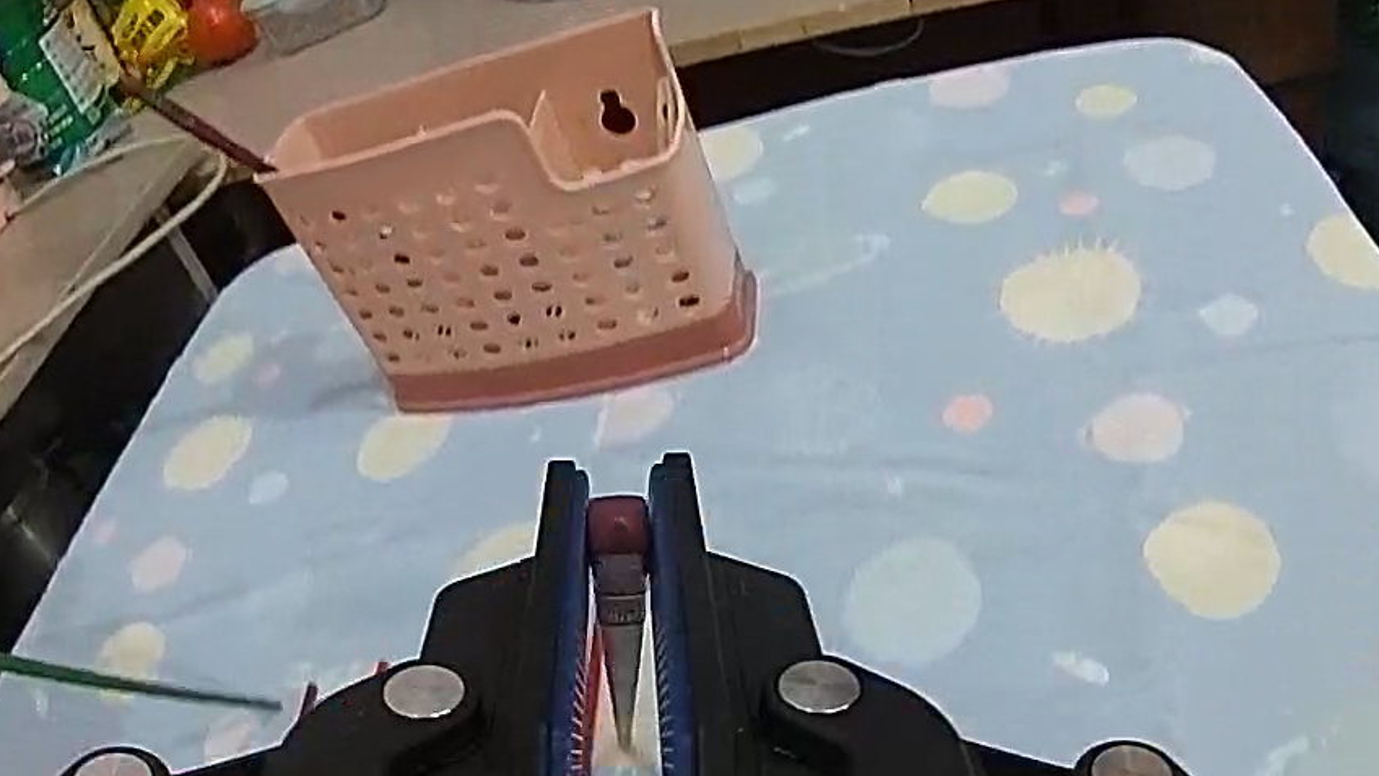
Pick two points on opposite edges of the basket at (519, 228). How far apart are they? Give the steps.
True span ≈ 15.9 cm
Edges: (457, 65), (560, 397)
Span in the image = √((560 - 457)² + (397 - 65)²) = 348 px
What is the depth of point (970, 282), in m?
0.43
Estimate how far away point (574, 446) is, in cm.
43.3
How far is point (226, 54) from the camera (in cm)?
98.9
